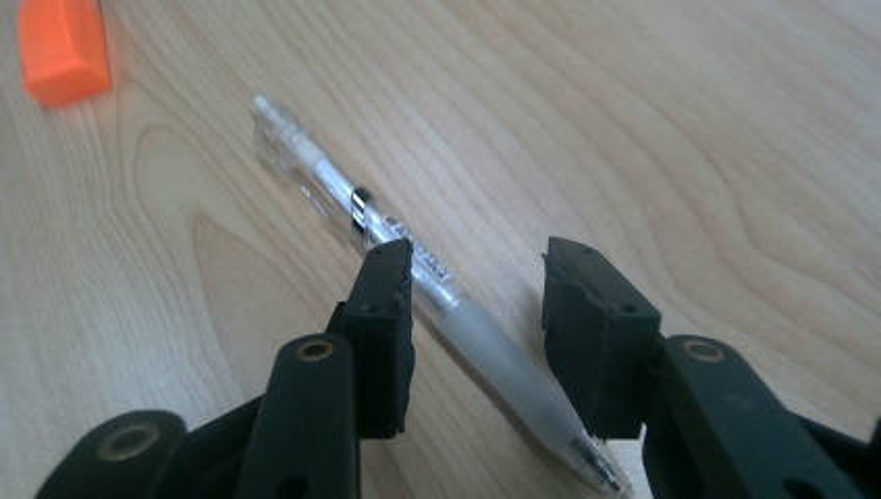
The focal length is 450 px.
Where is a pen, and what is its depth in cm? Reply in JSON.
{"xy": [291, 154], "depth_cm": 13.6}
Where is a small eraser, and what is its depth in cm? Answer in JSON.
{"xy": [63, 42], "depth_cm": 15.1}
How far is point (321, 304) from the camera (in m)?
0.122
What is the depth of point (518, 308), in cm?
11.8
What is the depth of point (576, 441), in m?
0.097
